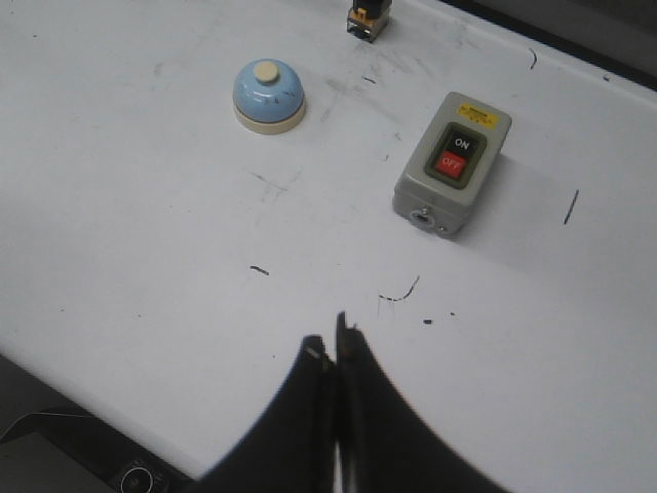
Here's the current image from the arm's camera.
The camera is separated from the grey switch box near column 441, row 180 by 361 mm.
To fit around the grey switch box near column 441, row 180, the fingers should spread 54 mm.
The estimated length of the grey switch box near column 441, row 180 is 108 mm.
